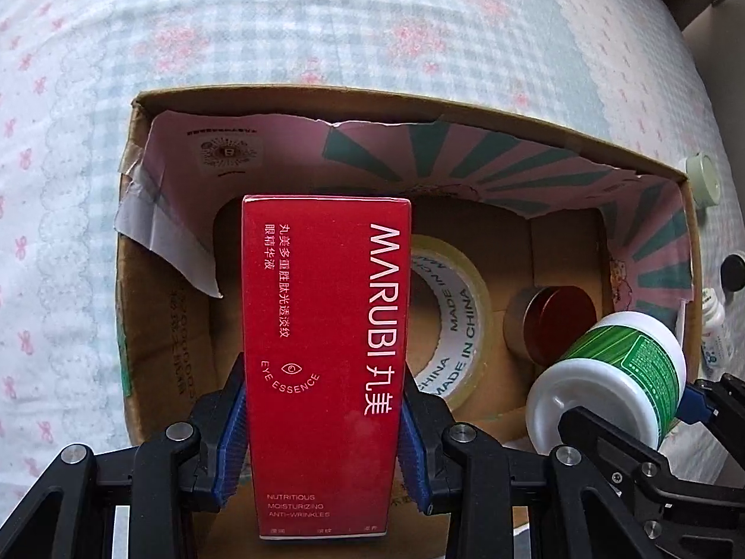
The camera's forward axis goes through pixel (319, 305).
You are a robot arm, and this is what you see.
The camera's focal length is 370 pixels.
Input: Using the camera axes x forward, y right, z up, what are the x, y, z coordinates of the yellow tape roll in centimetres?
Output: (17.7, 7.0, -5.0)
